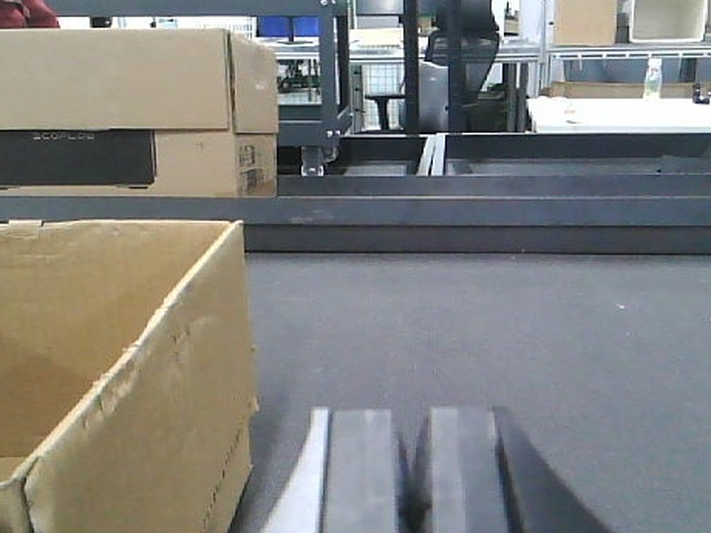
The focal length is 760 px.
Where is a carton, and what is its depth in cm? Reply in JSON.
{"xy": [96, 112], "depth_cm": 101.6}
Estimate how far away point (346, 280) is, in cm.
93.8
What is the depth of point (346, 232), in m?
1.014
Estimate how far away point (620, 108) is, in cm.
225.6
